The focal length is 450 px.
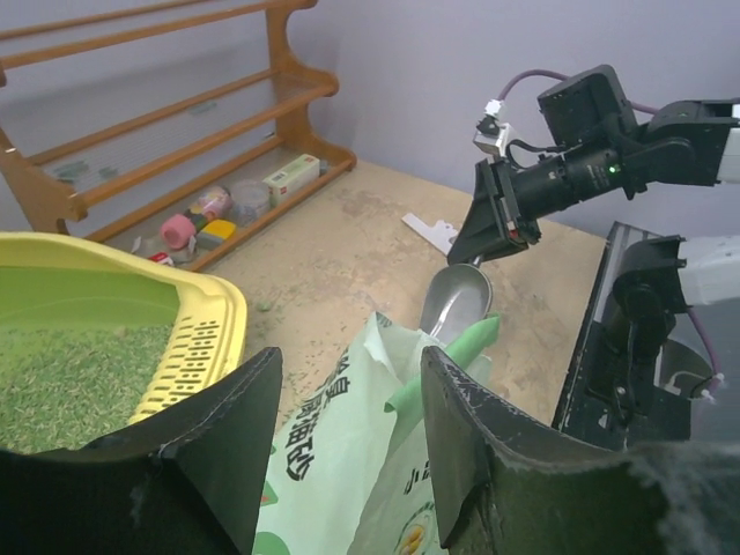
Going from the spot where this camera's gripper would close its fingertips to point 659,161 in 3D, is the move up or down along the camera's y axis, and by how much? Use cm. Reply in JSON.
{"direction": "up", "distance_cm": 13.2}

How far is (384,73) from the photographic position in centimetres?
82.9

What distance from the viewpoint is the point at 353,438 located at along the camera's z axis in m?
0.271

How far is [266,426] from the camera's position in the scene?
12.1cm

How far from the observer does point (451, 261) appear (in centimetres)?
53.7

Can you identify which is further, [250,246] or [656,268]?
[250,246]

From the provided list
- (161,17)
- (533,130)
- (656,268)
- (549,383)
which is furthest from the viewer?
(533,130)

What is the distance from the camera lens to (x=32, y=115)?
21.44 inches

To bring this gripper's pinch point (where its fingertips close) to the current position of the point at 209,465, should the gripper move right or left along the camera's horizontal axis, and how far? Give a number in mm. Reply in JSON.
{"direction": "left", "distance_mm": 21}

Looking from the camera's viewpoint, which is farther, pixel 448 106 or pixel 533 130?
pixel 448 106

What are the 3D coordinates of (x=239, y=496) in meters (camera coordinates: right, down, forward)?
(-0.030, 0.047, 0.097)

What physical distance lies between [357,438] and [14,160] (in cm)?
50.6

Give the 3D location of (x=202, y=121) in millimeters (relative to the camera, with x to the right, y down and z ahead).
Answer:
(-264, -243, 681)

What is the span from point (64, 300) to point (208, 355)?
0.820 ft

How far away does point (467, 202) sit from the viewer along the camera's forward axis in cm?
81.9

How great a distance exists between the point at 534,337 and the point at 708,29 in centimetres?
45.7

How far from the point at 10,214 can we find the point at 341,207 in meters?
0.476

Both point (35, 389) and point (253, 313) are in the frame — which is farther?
point (253, 313)

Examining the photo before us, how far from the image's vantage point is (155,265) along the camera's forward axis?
1.581 ft

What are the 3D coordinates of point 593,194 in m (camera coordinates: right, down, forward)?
(0.219, -0.087, 0.449)

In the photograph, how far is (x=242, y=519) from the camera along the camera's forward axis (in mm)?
98

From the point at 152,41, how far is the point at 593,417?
770mm

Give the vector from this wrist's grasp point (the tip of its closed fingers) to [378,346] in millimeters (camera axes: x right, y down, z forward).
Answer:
(10, 20, 166)

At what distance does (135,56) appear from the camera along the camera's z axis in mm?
632

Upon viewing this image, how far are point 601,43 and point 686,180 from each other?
0.353 m

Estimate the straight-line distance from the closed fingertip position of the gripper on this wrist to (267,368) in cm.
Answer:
3.3

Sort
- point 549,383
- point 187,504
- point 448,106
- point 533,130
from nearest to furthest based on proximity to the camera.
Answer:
point 187,504
point 549,383
point 533,130
point 448,106
